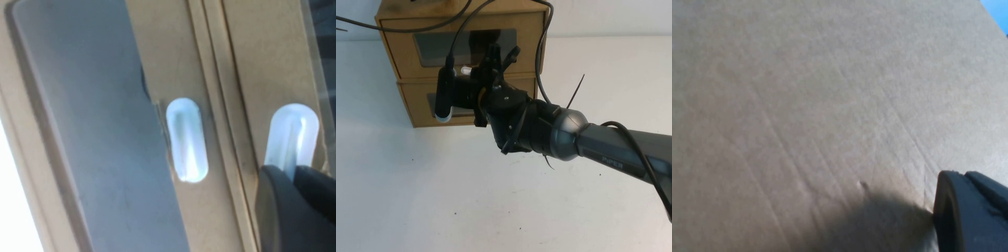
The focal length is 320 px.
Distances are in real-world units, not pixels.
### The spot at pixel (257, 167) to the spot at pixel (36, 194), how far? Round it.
15 cm

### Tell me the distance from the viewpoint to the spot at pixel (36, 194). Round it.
22 cm

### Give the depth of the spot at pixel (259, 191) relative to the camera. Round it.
12 cm

